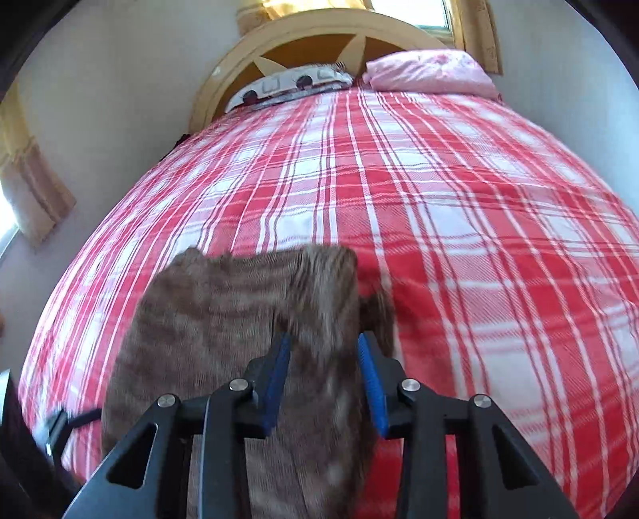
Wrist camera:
deeper of the garment seen at (223, 318) and the surface at (146, 169): the surface at (146, 169)
the surface at (398, 109) depth from viewpoint: 517 mm
the surface at (161, 303) depth estimate: 166 mm
distance from camera to the surface at (447, 263): 185 mm
